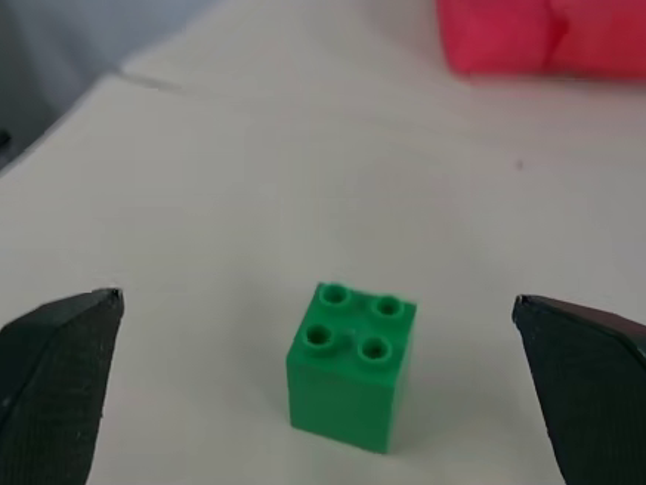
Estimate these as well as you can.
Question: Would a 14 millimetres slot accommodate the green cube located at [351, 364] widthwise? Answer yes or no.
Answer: No.

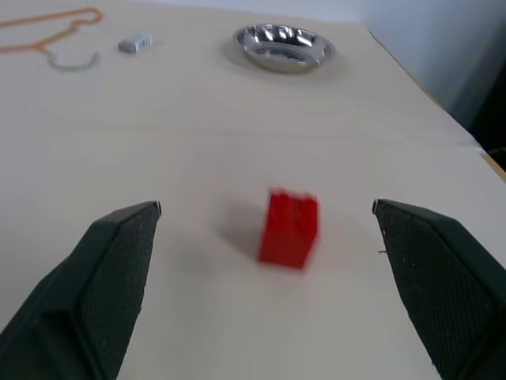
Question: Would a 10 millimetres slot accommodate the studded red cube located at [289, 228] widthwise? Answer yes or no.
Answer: No.

